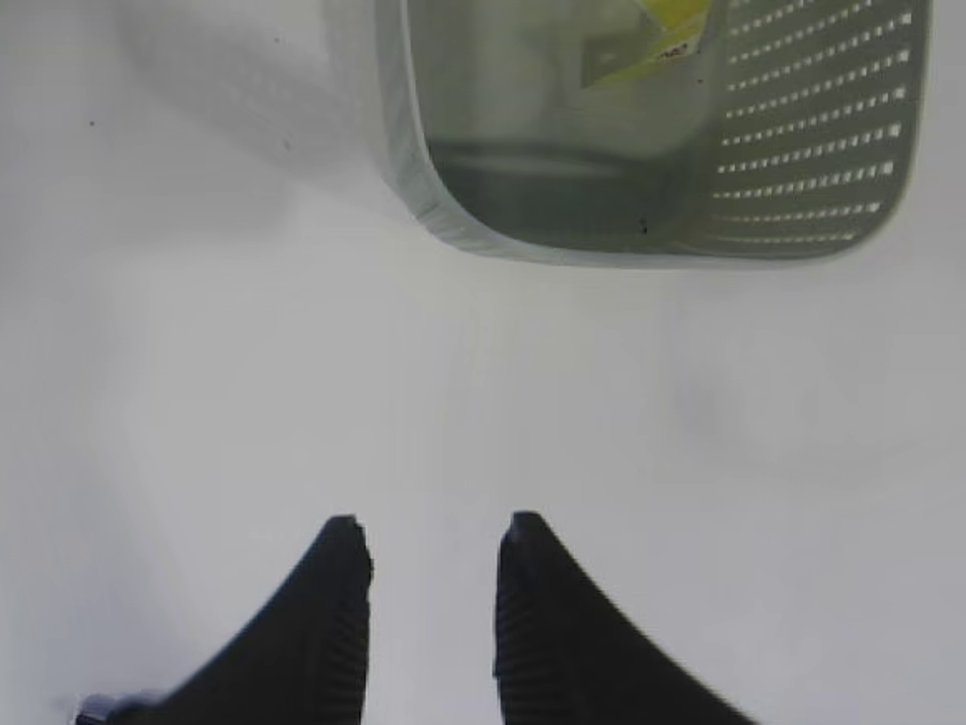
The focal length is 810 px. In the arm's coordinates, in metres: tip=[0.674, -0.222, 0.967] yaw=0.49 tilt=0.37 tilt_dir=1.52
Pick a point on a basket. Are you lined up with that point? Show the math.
Basket: pixel (451, 202)
Going straight down, the gripper lands at: (322, 387)
Offset right in the image ≈ 0.027 m
Offset up in the image ≈ 0.058 m
Image right, in the arm's axes = (cos(yaw), sin(yaw)) = (cos(0.49), sin(0.49)) = (0.882, 0.471)
Image up, in the arm's axes = (-sin(yaw), cos(yaw)) = (-0.471, 0.882)
Move = offset right * image right + offset up * image up = 0.027 * (0.882, 0.471) + 0.058 * (-0.471, 0.882) = (-0.004, 0.064) m
Goal = tip + move = (0.674, -0.222) + (-0.004, 0.064) = (0.670, -0.158) m
Distance to move = sqrt((-0.004)^2 + 0.064^2) = 0.064 m
Lined up (within 0.02 m)? 0.064 >= 0.02, so no
